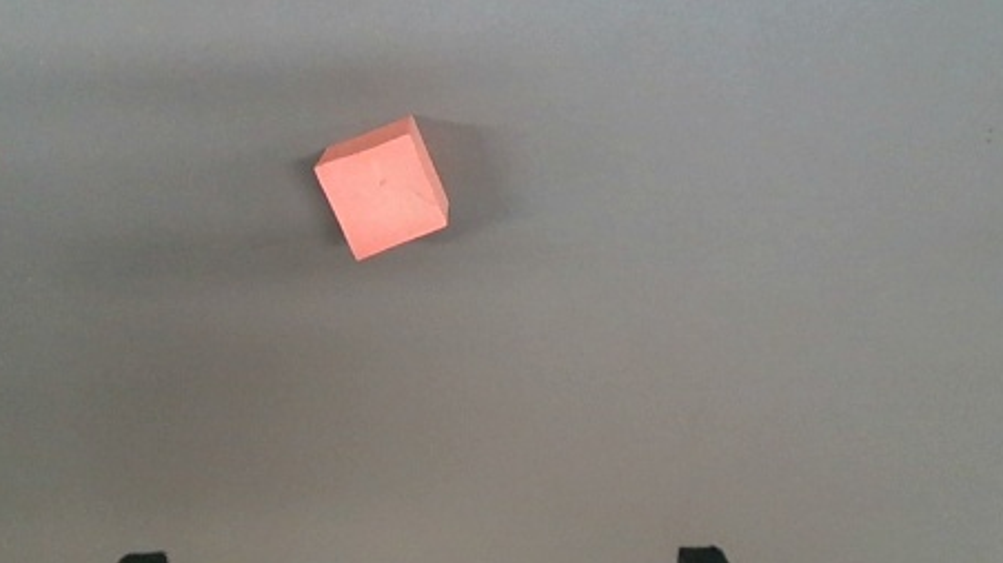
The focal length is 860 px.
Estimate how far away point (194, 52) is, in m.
0.538
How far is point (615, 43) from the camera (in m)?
0.537
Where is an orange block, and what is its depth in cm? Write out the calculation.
Position in the image: (385, 189)
Edge pixels: (332, 209), (435, 169)
Apparent span = √((435 − 332)² + (209 − 169)²) = 110 px
Physical span ≈ 6.6 cm
Depth = focal length × physical span / apparent span = 860 × 6.6 / 110 = 51.6 cm
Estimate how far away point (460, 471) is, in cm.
63.1
